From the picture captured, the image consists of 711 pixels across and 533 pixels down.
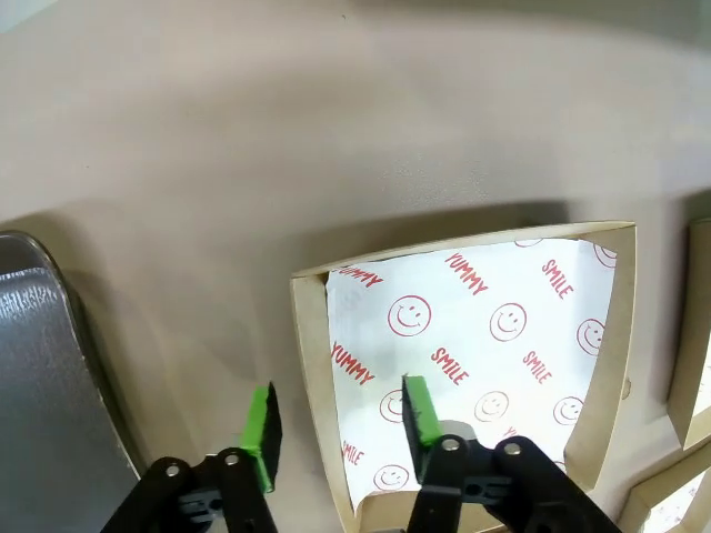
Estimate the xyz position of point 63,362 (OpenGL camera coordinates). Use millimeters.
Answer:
(-139, -43, -153)

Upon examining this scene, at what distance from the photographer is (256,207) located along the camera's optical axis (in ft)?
0.468

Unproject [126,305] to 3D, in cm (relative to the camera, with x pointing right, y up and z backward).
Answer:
(-9.5, -1.4, -14.8)

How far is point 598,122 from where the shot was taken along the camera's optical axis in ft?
0.468

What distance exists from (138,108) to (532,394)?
212mm

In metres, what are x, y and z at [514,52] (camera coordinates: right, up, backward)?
(0.064, 0.087, -0.134)

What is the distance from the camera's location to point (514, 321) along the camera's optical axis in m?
0.162

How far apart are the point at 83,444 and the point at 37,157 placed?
146 mm

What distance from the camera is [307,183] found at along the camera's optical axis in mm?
142

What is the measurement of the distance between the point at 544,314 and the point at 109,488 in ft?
0.804

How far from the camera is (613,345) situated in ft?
0.515

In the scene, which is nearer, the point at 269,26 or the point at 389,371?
the point at 269,26

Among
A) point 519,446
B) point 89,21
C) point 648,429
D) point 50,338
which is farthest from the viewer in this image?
point 648,429

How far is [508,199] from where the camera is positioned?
149 mm

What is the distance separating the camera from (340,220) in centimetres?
14.6

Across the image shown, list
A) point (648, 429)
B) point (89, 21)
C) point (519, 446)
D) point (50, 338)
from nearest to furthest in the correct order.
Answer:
point (519, 446)
point (89, 21)
point (50, 338)
point (648, 429)

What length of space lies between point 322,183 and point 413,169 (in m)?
0.034

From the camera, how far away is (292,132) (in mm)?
137

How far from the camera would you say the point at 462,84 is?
13.7cm

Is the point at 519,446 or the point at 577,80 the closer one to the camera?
the point at 519,446

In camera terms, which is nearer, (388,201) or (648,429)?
(388,201)

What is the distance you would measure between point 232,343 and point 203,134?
8.2 cm

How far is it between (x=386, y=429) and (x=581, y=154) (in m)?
0.147
